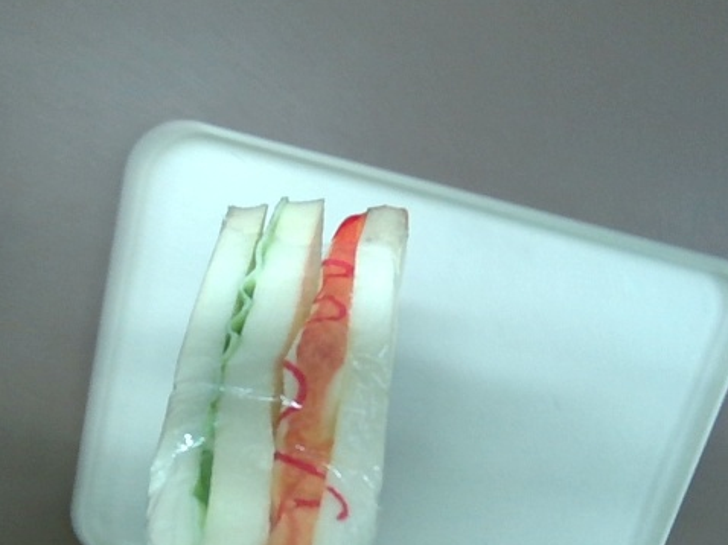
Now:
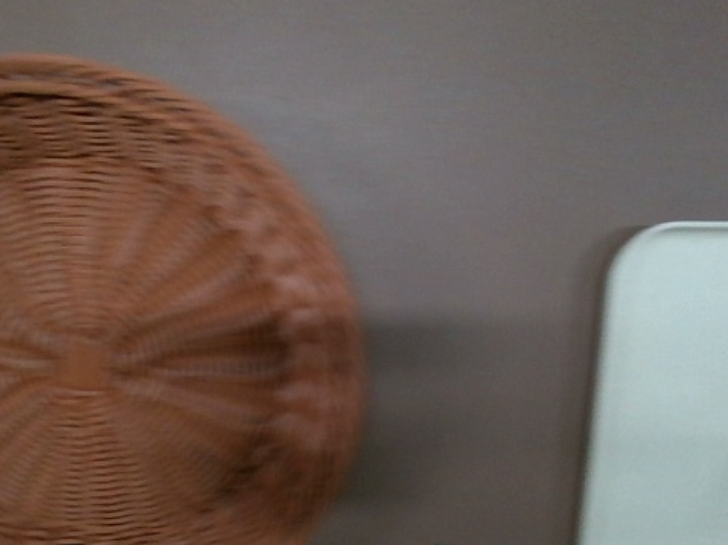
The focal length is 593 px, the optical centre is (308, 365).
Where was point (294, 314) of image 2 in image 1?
out of view
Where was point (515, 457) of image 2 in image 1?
[36, 346]
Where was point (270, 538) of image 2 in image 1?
out of view
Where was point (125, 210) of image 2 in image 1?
out of view
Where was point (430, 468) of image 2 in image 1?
out of view
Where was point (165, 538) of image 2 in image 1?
out of view
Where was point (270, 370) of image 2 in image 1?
out of view
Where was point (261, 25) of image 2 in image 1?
out of view
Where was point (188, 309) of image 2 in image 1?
out of view
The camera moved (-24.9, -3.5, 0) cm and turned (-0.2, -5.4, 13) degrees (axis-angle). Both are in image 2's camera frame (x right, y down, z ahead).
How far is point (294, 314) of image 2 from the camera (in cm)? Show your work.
Same point in image 1: out of view, so can't triangulate
Depth ~ 31.0 cm
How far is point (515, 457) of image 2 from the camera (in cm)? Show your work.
Same point in image 1: (36, 346)
Lens distortion: small
Without the rotation = (36, 346) rotated by (0.2, 5.4, -13) degrees = (103, 398)
Parallax in x = 103 - 515 = -412 px
Pixels from centre = 103 - 308 = -205 px
Depth = (focal length * move right - pixels from centre * move ahead) / parallax = (593 * (-24.9) - (-205) * 0) / (-412) = (-14765.7 - 0) / (-412) = -14765.7 / (-412) = 35.8 cm
